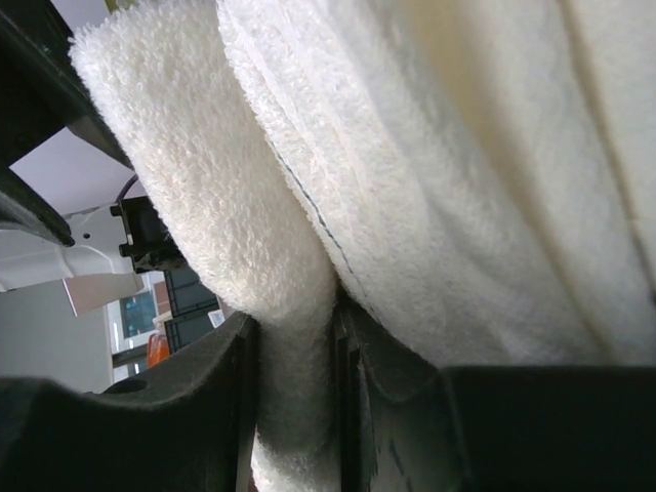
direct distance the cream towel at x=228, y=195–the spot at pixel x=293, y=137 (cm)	2.2
